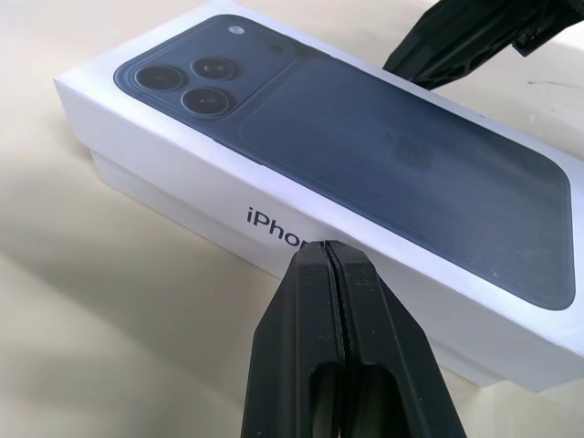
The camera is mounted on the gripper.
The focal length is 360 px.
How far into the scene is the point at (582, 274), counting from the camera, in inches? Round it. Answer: 4 inches.
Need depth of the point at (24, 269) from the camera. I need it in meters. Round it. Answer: I'd estimate 0.11 meters.
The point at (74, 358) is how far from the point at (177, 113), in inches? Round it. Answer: Best guess: 3 inches.
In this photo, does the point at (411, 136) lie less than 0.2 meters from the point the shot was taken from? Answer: yes
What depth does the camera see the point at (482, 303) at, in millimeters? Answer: 89 millimeters.
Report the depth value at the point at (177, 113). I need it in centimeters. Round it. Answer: Looks like 11 centimeters.
